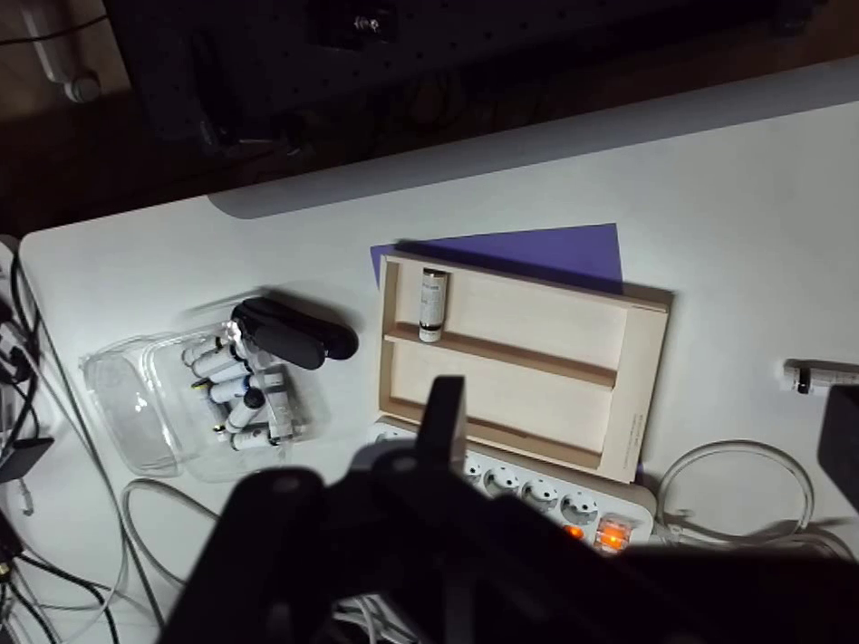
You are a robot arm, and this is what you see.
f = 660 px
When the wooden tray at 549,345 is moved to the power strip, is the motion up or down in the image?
down
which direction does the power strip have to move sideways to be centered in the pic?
left
